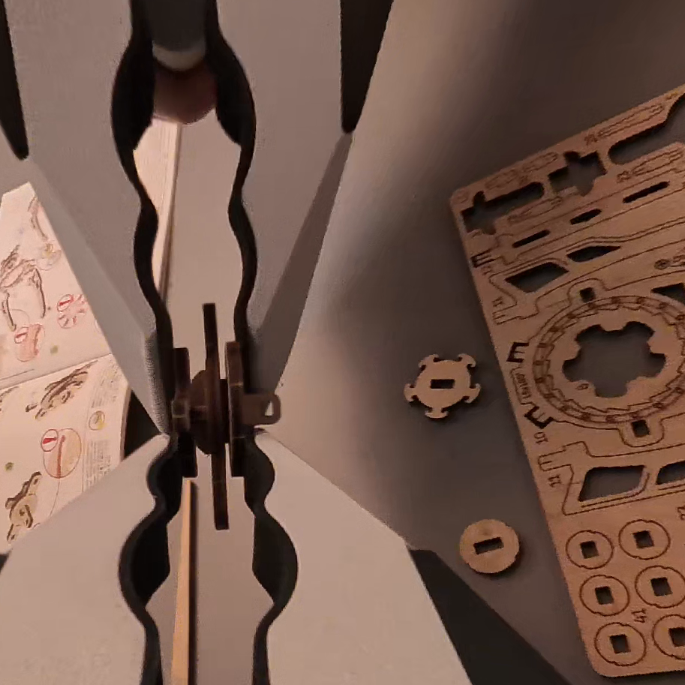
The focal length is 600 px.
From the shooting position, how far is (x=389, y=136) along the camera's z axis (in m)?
0.277

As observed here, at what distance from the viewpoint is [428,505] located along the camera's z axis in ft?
0.619

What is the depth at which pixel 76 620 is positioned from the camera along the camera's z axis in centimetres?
7.0

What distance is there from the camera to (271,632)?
0.074 m

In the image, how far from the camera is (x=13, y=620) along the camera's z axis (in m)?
0.069

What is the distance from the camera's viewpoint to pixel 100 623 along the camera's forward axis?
7.0cm

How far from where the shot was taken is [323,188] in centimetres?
14.0

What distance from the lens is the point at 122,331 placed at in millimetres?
132

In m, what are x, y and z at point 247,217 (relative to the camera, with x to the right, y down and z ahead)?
(-0.021, -0.024, 0.135)

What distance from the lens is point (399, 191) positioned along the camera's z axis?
260mm
